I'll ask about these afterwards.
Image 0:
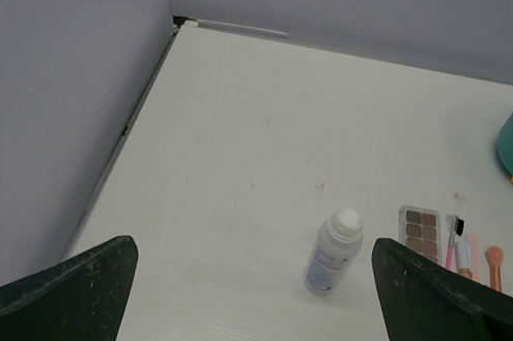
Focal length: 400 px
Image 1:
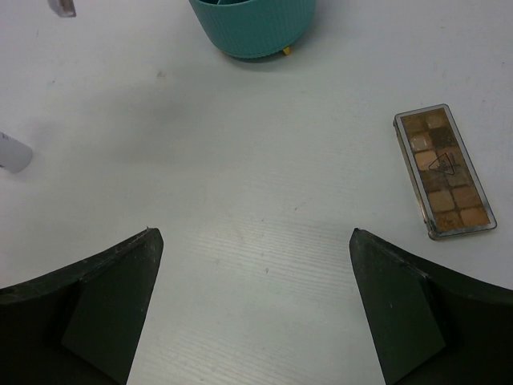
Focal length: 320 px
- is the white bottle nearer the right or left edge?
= left
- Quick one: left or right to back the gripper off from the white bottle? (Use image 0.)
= left
